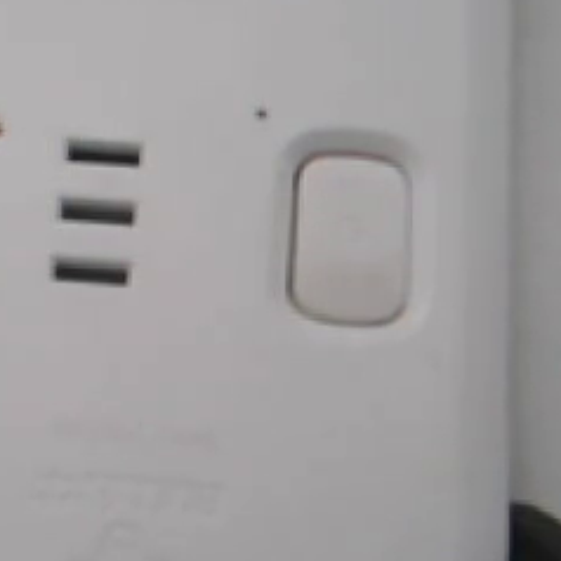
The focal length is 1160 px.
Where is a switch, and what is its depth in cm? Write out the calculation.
Pixel: (347, 276)
Edges: (350, 156), (350, 324)
Apparent size = 324 - 156 = 168 px
True size ≈ 1.8 cm
Distance from the camera = focal length · true size / apparent size = 1160 · 1.8 / 168 = 12.4 cm
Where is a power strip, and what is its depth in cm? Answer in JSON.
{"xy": [137, 446], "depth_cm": 10.8}
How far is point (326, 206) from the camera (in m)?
0.116
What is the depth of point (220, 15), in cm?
12.2
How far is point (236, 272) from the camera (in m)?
0.113
